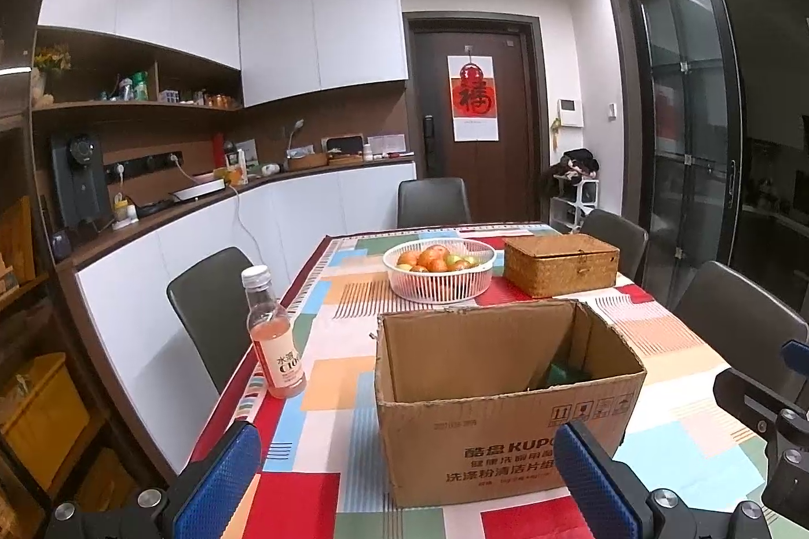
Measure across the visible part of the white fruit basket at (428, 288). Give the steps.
Real size ~ 22.0 cm
Opposite edges: (387, 273), (491, 269)
Size in the image = sqrt((491 - 387)**2 + (273 - 269)**2) = 104 px
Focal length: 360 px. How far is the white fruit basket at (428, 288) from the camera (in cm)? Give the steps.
Distance from the camera = focal length * real size / size in the image = 360 * 22.0 / 104 = 76.2 cm
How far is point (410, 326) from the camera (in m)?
0.384
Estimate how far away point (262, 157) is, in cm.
214.0
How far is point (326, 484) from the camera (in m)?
0.361
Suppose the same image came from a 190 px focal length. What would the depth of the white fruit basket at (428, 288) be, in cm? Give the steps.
Distance from the camera = focal length * real size / size in the image = 190 * 22.0 / 104 = 40.2 cm
